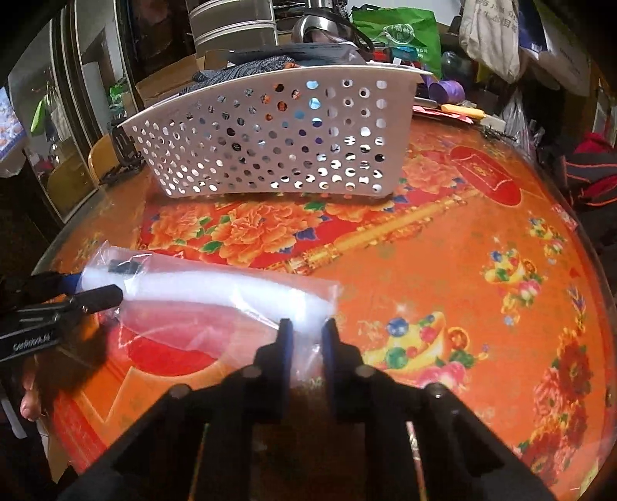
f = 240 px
In terms of distance from the camera, does the purple cup at column 447, row 90 exceed the basket at column 278, row 139? Write 1 for yes and 0 for no.
1
What's nearer the camera in this picture, pixel column 318, row 184 or pixel column 485, row 389? Reply in plain English.
Pixel column 485, row 389, it seems.
Which one is less deep in the scene, pixel column 114, row 224 or pixel column 359, row 219? Reply in plain English.
Pixel column 359, row 219 sits closer.
How far does the camera sit from pixel column 451, row 250? Measure in cm. Reply in plain English.
Roughly 16.5 centimetres.
Which sits in front relative to the camera, pixel column 305, row 186 or pixel column 371, row 140? Reply in plain English.
Pixel column 371, row 140 is closest.
What distance separates the basket at column 278, row 139 from the purple cup at column 447, row 90? Measure in cm. Reply in plain English.
It comes to 50.2 centimetres.
